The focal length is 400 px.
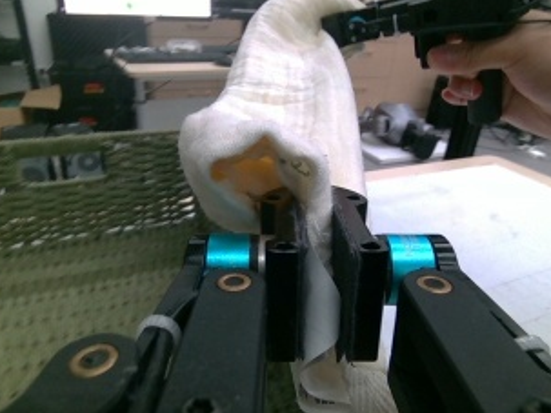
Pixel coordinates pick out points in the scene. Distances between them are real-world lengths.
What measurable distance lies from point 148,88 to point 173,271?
7.883 ft

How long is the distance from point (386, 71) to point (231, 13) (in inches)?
74.34

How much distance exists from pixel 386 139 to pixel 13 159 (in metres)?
2.614

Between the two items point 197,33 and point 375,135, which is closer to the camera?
point 197,33

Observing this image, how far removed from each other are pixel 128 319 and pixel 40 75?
2913 mm

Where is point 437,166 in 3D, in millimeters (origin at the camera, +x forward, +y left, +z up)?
(747, -306, 76)

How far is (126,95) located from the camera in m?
2.608

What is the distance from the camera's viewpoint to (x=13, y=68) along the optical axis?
267.8cm

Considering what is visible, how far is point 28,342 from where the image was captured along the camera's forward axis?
11.95 inches

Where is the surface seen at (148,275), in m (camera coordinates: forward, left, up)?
(0.382, 0.124, -0.067)

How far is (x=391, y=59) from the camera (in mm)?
3238

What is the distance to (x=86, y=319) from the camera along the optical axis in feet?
1.079

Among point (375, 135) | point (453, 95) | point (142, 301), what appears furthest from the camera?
point (375, 135)

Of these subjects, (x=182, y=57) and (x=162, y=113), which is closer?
(x=182, y=57)

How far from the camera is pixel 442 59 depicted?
0.287 meters

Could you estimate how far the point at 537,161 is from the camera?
2762mm

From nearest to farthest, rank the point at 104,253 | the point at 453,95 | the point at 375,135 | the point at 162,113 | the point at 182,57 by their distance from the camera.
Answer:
the point at 453,95 < the point at 104,253 < the point at 182,57 < the point at 162,113 < the point at 375,135

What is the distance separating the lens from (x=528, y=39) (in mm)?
254

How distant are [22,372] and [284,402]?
0.621ft

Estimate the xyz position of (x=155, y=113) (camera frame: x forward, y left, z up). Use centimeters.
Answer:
(189.9, 58.2, 45.0)

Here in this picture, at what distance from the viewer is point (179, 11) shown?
1.641 metres

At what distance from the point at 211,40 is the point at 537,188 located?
231.3 centimetres

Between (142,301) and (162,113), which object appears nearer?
(142,301)
